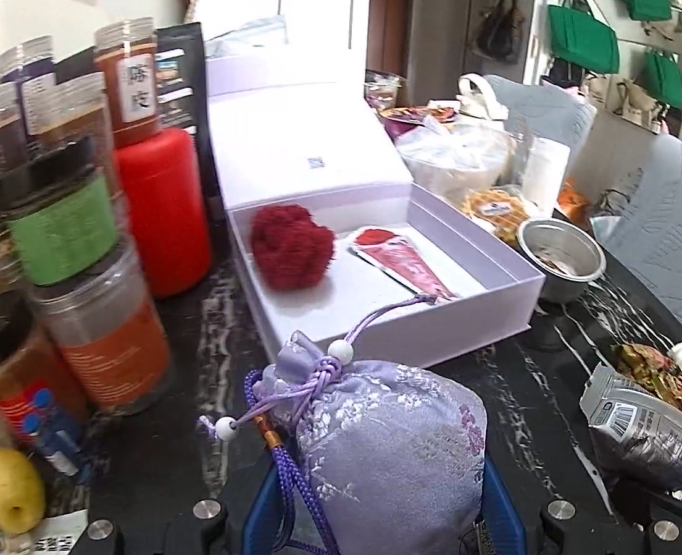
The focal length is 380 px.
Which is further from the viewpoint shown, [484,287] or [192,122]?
[192,122]

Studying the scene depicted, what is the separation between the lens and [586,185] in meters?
2.01

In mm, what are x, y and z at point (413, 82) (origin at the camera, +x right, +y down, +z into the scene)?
(672, -2012, 3463)

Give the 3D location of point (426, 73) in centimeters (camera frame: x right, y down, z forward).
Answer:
(75.1, -199.6, 321.8)

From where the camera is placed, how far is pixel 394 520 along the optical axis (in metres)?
0.08

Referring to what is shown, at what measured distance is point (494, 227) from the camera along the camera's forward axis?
397 millimetres

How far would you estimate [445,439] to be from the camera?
0.09 m

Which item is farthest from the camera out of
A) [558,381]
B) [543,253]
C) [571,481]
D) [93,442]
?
[543,253]

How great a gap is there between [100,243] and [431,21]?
12.275 feet

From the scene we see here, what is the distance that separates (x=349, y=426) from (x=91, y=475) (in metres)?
0.23

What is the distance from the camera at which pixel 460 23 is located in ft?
8.45

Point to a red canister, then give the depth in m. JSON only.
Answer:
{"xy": [165, 209], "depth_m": 0.312}

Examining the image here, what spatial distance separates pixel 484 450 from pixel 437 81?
143.18 inches

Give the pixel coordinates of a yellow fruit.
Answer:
(8,489)

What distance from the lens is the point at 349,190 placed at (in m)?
0.42

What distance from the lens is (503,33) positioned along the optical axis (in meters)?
1.79

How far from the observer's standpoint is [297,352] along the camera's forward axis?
0.362 feet

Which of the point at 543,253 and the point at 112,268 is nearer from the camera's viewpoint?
the point at 112,268

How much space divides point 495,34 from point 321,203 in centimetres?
219.6

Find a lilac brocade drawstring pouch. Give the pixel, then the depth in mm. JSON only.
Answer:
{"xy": [393, 462], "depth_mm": 86}
